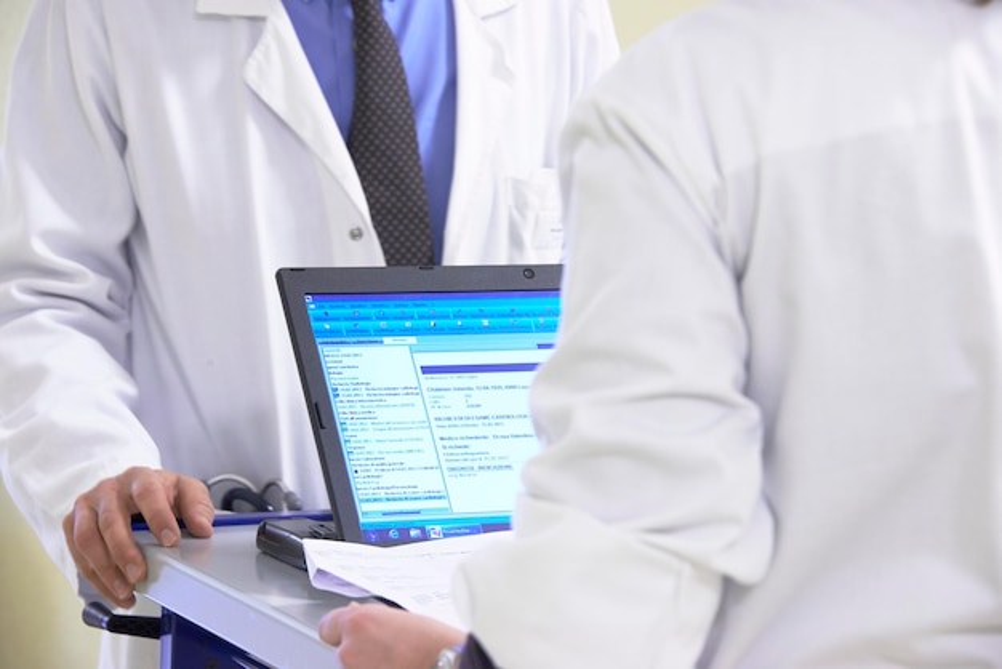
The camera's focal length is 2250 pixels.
Q: Depth comparison between the coat pocket and the white paper document: which is farther?
A: coat pocket
Q: Range to the laptop in m? Leave out the unit.
A: 1.90
